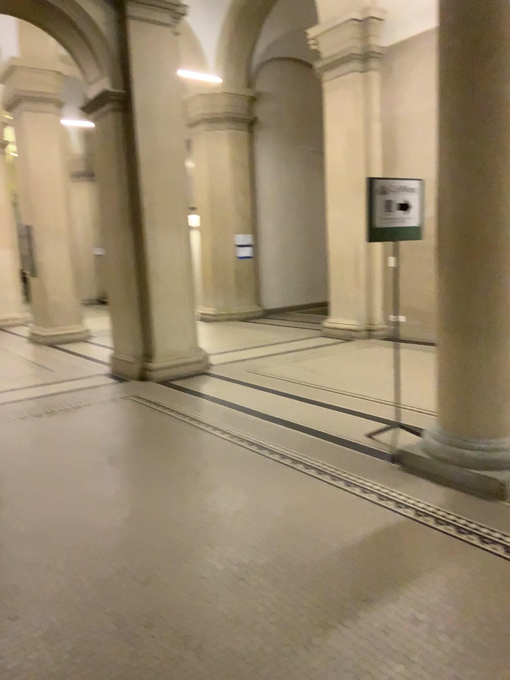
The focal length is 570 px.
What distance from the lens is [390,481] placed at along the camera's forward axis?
338 cm

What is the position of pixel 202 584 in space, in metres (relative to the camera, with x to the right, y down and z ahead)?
(-0.22, 1.07, 2.41)

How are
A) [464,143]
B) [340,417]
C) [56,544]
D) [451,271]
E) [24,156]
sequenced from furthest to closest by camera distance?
[340,417] → [24,156] → [451,271] → [464,143] → [56,544]

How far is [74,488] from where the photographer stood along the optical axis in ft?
11.5

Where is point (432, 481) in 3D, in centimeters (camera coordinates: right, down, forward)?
(106, 88, 335)

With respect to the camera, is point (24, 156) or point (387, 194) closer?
point (387, 194)

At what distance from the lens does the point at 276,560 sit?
2.56 metres

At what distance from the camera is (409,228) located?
12.2 feet

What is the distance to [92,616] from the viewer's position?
2.23m

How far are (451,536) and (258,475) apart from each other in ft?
4.17

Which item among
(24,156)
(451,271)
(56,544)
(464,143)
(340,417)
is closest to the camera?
(56,544)

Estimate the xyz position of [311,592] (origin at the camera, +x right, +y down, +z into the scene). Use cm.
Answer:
(23, 107, 232)

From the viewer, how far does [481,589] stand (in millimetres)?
2289

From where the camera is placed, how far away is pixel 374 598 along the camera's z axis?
2.26 m

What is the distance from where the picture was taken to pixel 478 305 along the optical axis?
3137 millimetres

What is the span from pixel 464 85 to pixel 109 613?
313 centimetres

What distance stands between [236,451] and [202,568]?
1530 mm

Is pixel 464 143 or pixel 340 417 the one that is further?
pixel 340 417

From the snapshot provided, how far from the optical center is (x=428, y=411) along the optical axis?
4.65 metres

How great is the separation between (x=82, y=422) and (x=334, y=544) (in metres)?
2.94

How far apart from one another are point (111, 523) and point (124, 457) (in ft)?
3.39

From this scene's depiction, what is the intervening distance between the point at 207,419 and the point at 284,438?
85cm
